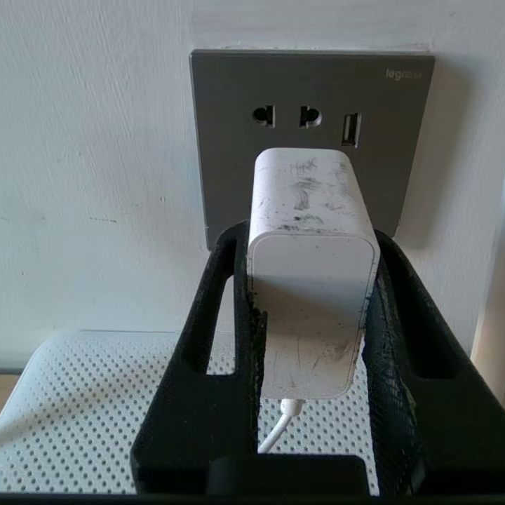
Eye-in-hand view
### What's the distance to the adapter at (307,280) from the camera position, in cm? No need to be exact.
approx. 10 centimeters

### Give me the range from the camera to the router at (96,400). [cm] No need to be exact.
approx. 24 centimeters

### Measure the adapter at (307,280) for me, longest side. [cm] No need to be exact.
approx. 7 centimeters

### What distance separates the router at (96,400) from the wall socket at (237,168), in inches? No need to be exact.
approx. 6 inches

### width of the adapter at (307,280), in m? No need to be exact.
approx. 0.03 meters

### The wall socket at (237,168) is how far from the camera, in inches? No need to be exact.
approx. 8 inches

